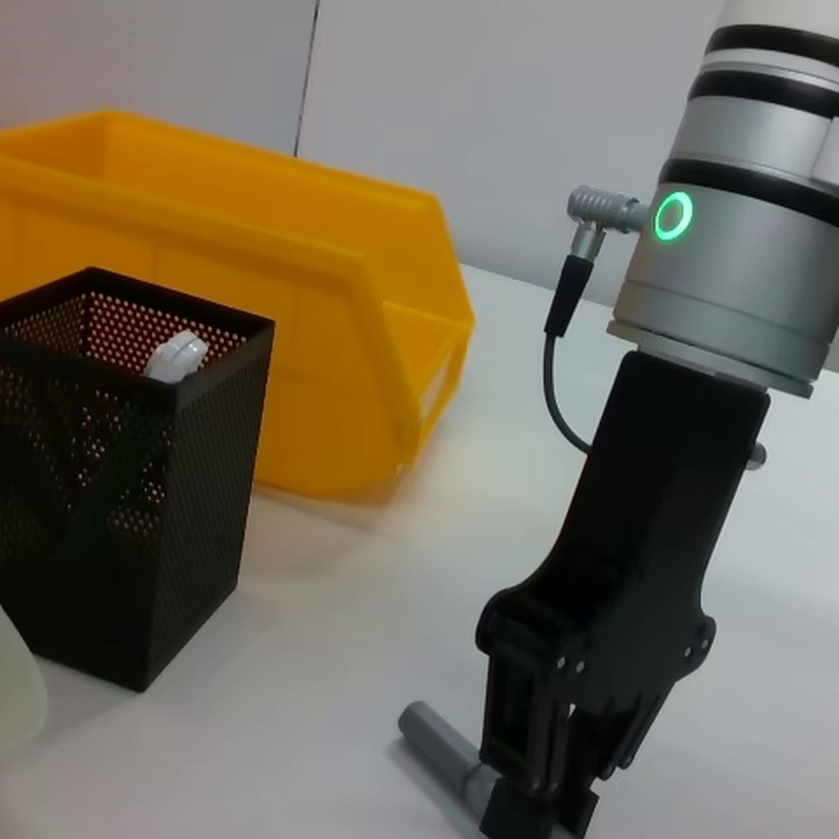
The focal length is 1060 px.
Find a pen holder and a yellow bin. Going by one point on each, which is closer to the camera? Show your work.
Pen holder: at (107, 476), depth ≈ 31.9 cm
Yellow bin: at (336, 254), depth ≈ 41.7 cm
Depths: 31.9 < 41.7
Closer to the camera: pen holder
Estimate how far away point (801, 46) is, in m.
0.241
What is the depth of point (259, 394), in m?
0.366
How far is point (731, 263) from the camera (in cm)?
24.9
